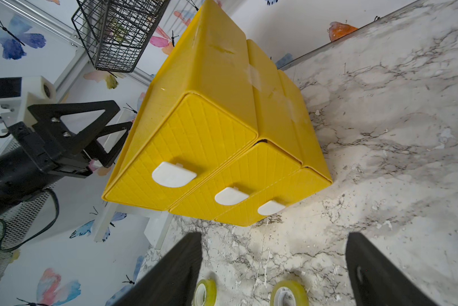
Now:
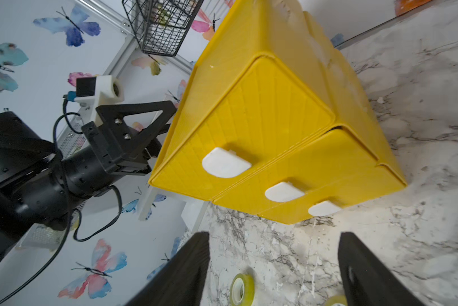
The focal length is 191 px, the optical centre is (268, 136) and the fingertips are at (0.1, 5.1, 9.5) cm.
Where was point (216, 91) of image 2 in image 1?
[160, 116]
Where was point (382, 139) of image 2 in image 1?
[315, 145]
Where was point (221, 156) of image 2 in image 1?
[168, 169]
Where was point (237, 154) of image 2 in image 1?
[183, 167]
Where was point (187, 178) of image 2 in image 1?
[140, 190]
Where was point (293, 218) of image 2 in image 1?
[249, 220]
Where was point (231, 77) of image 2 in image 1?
[171, 105]
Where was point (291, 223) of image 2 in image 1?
[249, 225]
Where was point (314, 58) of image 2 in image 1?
[248, 85]
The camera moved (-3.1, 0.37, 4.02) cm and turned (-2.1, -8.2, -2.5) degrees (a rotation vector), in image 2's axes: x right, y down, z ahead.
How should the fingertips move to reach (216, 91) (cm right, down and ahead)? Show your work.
Same point in image 1: (160, 116)
Lens distortion: small
Without the rotation = (160, 116) rotated by (2.1, 8.2, 2.5) degrees = (194, 107)
Shift in x = 194 - 216 = -22 px
Pixels from centre = 194 - 268 = -74 px
Depth = (focal length × move right - pixels from centre × move ahead) / shift = (191 × (-3.1) - (-74) × 4.02) / (-22) = (-592.1 - (-297.48)) / (-22) = -294.62 / (-22) = 13.4 cm
Right of the camera ≈ -3.6 cm
Down from the camera ≈ -2.9 cm
From the fingertips = (right, down, depth) - fingertips = (-3.6, -2.9, 13.4) - (0.1, 5.1, 9.5) = (-3.7, -8.0, 3.9) cm
Between the fingers? no
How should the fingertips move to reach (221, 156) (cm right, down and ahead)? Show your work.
Same point in image 1: (168, 169)
Lens distortion: small
Without the rotation = (168, 169) rotated by (2.1, 8.2, 2.5) degrees = (200, 157)
Shift in x = 200 - 221 = -21 px
Pixels from centre = 200 - 268 = -68 px
Depth = (focal length × move right - pixels from centre × move ahead) / shift = (191 × (-3.1) - (-68) × 4.02) / (-21) = (-592.1 - (-273.36)) / (-21) = -318.74 / (-21) = 15.2 cm
Right of the camera = (x - centre x) × depth / focal length = (221 - 268) × 15.2 / 191 = -3.7 cm
Down from the camera = (y - centre y) × depth / focal length = (156 - 136) × 15.2 / 191 = 1.6 cm
From the fingertips = (right, down, depth) - fingertips = (-3.7, 1.6, 15.2) - (0.1, 5.1, 9.5) = (-3.8, -3.5, 5.7) cm
Between the fingers? no
